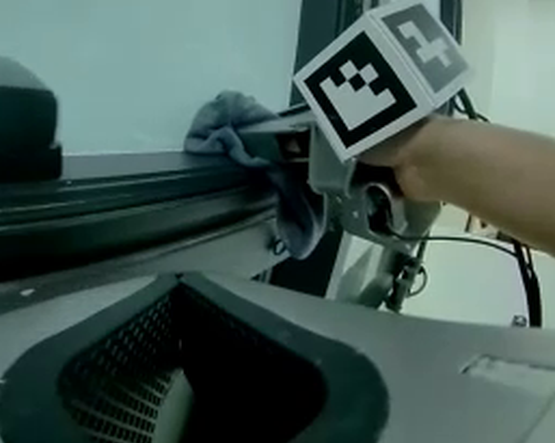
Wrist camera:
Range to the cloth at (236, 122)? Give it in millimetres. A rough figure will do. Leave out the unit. 298
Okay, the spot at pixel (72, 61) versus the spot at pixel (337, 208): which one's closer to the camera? spot at pixel (72, 61)
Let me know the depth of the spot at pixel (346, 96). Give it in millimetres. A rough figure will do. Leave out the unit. 190
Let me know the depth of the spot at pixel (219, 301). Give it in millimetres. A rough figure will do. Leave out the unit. 79
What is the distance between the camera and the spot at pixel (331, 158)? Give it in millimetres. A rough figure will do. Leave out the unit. 231
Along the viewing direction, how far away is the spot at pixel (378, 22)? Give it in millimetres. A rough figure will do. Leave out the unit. 166
